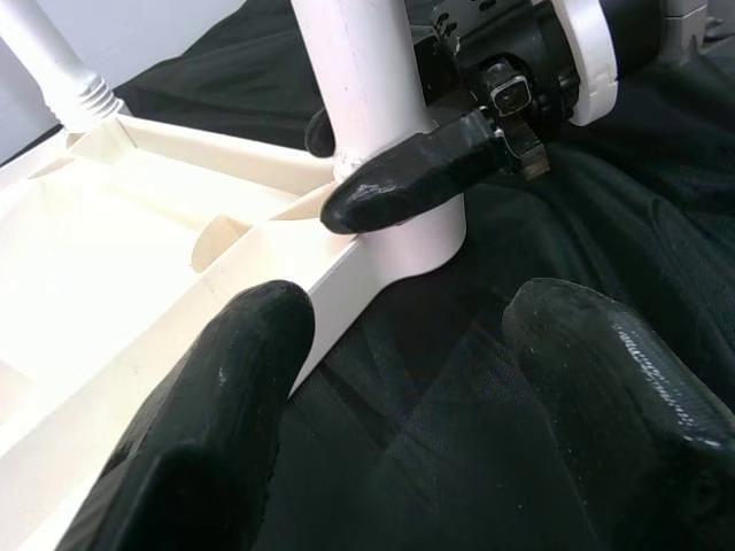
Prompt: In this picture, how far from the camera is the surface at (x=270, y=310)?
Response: 8.4 cm.

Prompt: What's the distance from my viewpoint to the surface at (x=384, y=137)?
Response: 17.1 cm.

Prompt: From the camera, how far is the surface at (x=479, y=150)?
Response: 14.8 cm.

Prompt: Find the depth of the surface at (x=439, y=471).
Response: 16.7 cm.

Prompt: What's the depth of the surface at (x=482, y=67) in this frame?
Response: 15.4 cm.

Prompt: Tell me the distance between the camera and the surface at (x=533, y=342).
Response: 8.8 cm.

